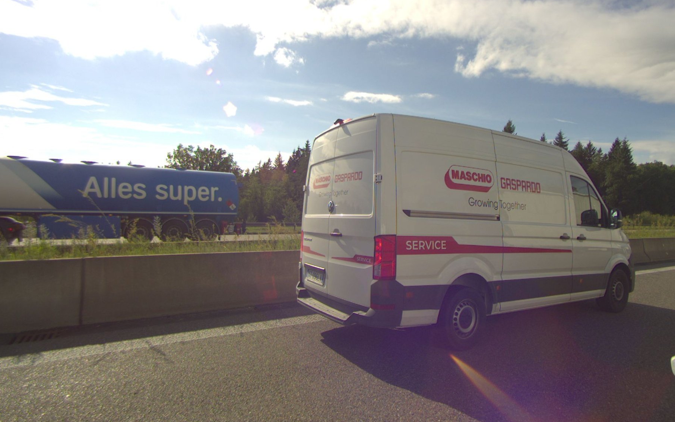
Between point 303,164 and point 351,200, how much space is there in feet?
1.83

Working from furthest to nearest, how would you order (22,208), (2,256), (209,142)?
(209,142) → (22,208) → (2,256)

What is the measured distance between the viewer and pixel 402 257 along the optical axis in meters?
3.65

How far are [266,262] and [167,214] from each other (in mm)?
14049

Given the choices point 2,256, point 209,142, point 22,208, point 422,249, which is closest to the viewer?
point 422,249

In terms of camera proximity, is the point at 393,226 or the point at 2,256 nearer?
the point at 393,226

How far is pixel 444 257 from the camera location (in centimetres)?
394

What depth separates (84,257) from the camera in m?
5.00

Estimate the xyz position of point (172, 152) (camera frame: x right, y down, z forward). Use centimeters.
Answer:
(-2813, -957, 6223)

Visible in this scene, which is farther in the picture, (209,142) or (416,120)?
(209,142)

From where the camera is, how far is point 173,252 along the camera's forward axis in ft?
20.7

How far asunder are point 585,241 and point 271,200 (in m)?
4.91

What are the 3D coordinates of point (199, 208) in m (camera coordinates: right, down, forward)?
(-6.22, -0.13, 16.44)

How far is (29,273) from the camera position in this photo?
4.74m

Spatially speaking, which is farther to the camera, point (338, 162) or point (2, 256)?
point (2, 256)

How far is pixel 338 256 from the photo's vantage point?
330 centimetres

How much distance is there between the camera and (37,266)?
4.76 m

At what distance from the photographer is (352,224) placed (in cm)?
344

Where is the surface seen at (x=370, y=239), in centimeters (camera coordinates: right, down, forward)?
(32, 26, 348)

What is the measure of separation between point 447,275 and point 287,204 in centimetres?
193

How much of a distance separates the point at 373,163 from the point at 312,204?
2.56 ft

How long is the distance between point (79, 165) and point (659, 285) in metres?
18.6

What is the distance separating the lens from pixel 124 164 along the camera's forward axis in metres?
15.2
